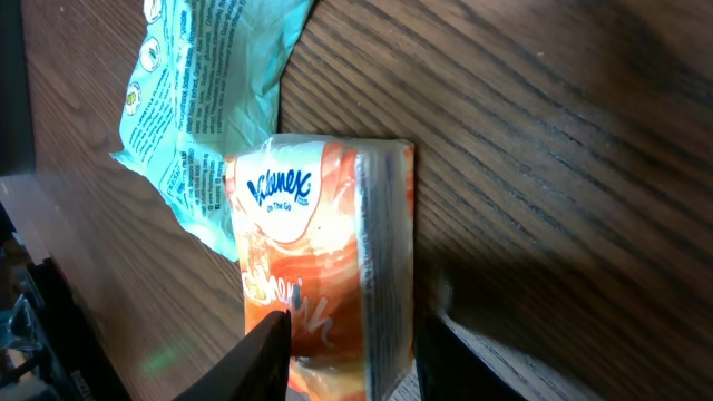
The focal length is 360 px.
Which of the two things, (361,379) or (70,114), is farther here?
(70,114)

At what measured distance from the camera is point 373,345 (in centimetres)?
8.9

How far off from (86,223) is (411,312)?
27.7cm

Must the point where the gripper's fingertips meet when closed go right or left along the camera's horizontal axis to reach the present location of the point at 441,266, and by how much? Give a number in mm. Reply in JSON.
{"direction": "right", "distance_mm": 25}

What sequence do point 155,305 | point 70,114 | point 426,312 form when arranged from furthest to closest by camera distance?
point 70,114, point 155,305, point 426,312

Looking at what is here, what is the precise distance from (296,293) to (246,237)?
24mm

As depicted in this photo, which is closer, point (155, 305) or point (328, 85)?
point (328, 85)

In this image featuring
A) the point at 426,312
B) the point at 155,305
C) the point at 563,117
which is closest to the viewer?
the point at 563,117

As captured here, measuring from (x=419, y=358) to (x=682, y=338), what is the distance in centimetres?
5.4

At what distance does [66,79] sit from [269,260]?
23.9cm

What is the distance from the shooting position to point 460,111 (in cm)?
9.0

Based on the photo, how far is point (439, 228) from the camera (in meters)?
0.100

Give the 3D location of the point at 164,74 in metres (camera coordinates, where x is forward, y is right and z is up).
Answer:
(0.130, -0.068, 0.045)

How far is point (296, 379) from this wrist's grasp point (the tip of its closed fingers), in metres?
0.023

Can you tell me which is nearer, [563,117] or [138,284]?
[563,117]

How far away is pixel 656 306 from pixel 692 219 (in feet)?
0.064

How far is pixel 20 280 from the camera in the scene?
35.1cm

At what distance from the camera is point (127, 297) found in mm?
251

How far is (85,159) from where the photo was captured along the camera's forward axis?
0.248 meters

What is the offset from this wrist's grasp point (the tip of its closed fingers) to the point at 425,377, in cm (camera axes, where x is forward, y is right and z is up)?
(-1.0, 1.7, -0.7)

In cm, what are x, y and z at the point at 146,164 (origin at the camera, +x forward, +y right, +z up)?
(13.1, -7.5, 1.3)

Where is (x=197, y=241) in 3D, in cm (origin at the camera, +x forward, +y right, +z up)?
(17.8, -7.7, -2.1)

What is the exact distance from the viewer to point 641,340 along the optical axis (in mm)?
77

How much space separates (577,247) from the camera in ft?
0.265

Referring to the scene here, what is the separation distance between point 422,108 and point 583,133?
38 mm

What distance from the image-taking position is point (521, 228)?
0.286 feet

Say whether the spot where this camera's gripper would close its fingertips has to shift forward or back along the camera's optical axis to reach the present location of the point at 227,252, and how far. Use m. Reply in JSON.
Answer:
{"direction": "forward", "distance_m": 0.034}
